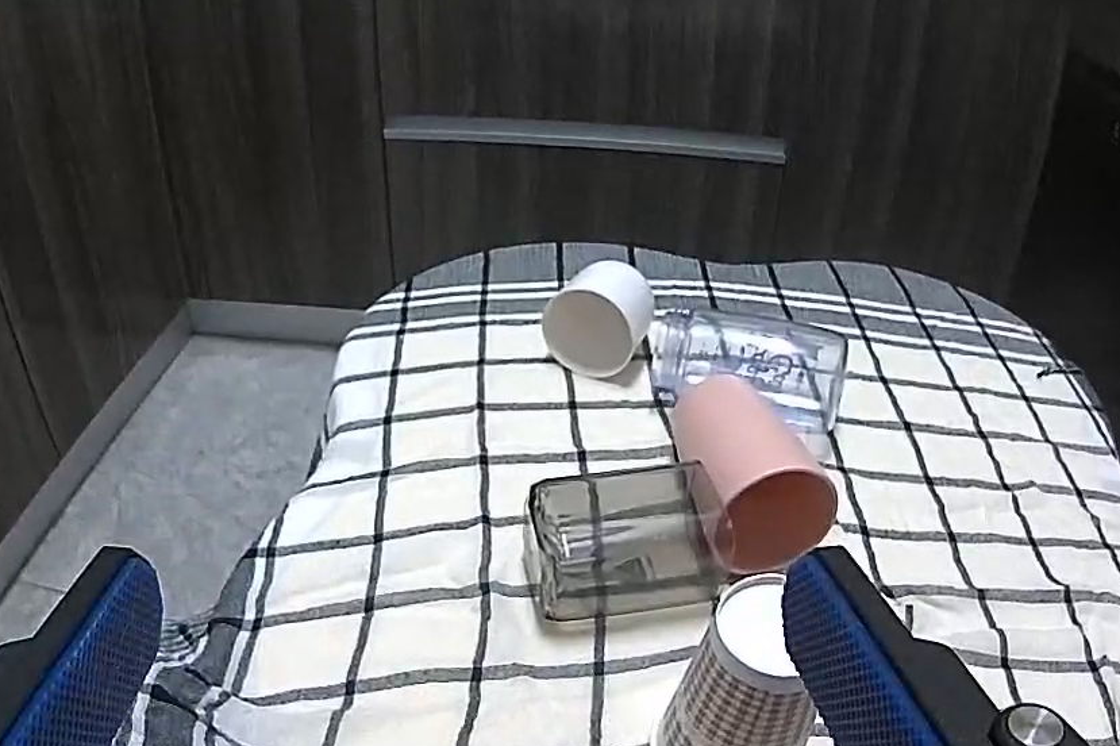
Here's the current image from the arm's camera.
(1) Pulled directly away from the camera, would the brown-and-white checked paper cup at pixel [732, 731] lead the way ahead of the white cup at pixel [597, 322]?
Solution: no
(2) Suppose a robot must pull the brown-and-white checked paper cup at pixel [732, 731], not push it, so it ends up further off-centre in the image. Which side of the brown-and-white checked paper cup at pixel [732, 731] should the gripper hold, left or right?
Solution: right
(3) Suppose a person claims the brown-and-white checked paper cup at pixel [732, 731] is farther from the lens than the white cup at pixel [597, 322]. Is that person right or wrong?
Solution: wrong
(4) If a robot told to pick up whichever of the white cup at pixel [597, 322] or the pink cup at pixel [769, 499] is on the right grabbed the wrong one, which did it grab?
Solution: the white cup
(5) In a vertically flipped version of this photo, is the pink cup at pixel [769, 499] on the left or right?
Solution: right
